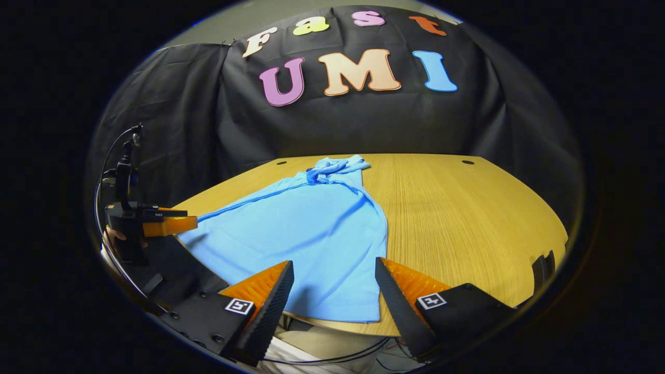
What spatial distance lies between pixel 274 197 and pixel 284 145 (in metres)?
0.595

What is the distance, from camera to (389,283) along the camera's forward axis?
100mm

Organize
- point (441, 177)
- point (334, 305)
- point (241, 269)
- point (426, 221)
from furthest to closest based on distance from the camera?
1. point (441, 177)
2. point (426, 221)
3. point (241, 269)
4. point (334, 305)

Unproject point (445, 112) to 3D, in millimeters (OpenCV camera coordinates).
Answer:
(515, -412, 544)

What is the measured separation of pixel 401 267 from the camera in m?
0.115

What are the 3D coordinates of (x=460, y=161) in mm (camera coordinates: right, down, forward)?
(519, -141, 520)

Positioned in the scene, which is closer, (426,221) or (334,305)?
(334,305)

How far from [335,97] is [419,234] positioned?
0.758 metres

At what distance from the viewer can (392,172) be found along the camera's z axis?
0.469 meters

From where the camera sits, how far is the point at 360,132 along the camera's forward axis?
736 millimetres

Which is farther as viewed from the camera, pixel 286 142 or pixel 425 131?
pixel 286 142

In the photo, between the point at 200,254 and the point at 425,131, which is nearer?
the point at 200,254

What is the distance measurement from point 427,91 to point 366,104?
1.024 ft

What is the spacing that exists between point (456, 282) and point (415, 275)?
7.7 cm

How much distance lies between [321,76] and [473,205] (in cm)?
85.3

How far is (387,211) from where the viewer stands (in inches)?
10.67

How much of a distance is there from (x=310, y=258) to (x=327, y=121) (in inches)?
29.28

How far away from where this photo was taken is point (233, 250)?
0.208 metres

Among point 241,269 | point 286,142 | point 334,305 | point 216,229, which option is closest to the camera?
point 334,305

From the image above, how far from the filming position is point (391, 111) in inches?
25.10

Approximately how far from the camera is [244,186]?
505 millimetres

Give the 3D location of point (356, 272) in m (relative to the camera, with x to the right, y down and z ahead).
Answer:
(0.026, 0.101, 0.162)

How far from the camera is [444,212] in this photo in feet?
0.774
